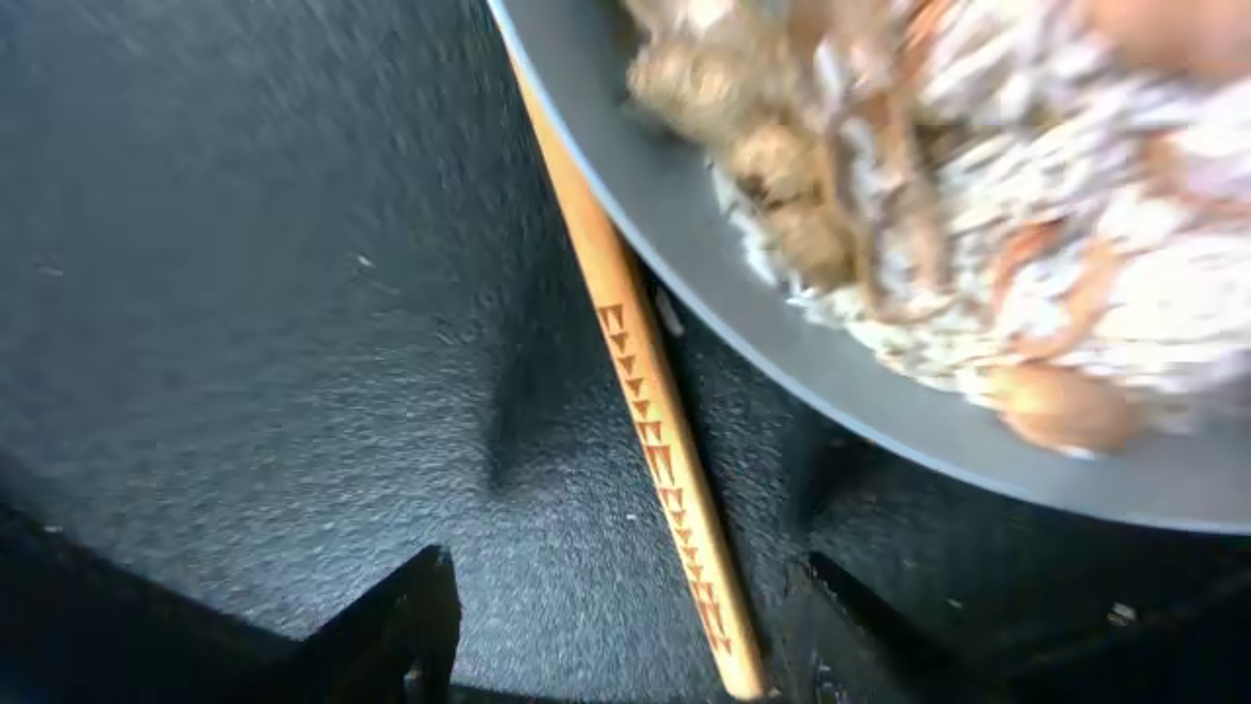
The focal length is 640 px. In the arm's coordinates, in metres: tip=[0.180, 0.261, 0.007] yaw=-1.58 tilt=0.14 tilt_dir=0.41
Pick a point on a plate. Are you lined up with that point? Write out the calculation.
Plate: pixel (1175, 485)
Spot straight below the gripper: (624, 524)
Offset right in the picture ≈ 0.078 m
Offset up in the picture ≈ 0.018 m
Picture right, in the arm's axes = (cos(yaw), sin(yaw)) = (cos(-1.58), sin(-1.58)) = (-0.009, -1.000)
Picture up, in the arm's axes = (-sin(yaw), cos(yaw)) = (1.000, -0.009)
Move = offset right × picture right + offset up × picture up = 0.078 × (-0.009, -1.000) + 0.018 × (1.000, -0.009) = (0.017, -0.078) m
Target = tip + move = (0.180, 0.261) + (0.017, -0.078) = (0.197, 0.183) m
Distance to move = √(0.017² + (-0.078)²) = 0.080 m
Lined up (within 0.02 m)? 0.080 ≥ 0.02, so no
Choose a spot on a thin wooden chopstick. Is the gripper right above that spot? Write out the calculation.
Thin wooden chopstick: pixel (606, 261)
Spot straight below the gripper: (624, 524)
Offset right in the picture ≈ -0.001 m
Offset up in the picture ≈ 0.048 m
Picture right, in the arm's axes = (cos(yaw), sin(yaw)) = (cos(-1.58), sin(-1.58)) = (-0.009, -1.000)
Picture up, in the arm's axes = (-sin(yaw), cos(yaw)) = (1.000, -0.009)
Move = offset right × picture right + offset up × picture up = -0.001 × (-0.009, -1.000) + 0.048 × (1.000, -0.009) = (0.048, 0.001) m
Target = tip + move = (0.180, 0.261) + (0.048, 0.001) = (0.228, 0.262) m
Distance to move = √(0.048² + 0.001²) = 0.048 m
Lined up (within 0.02 m)? 0.048 ≥ 0.02, so no
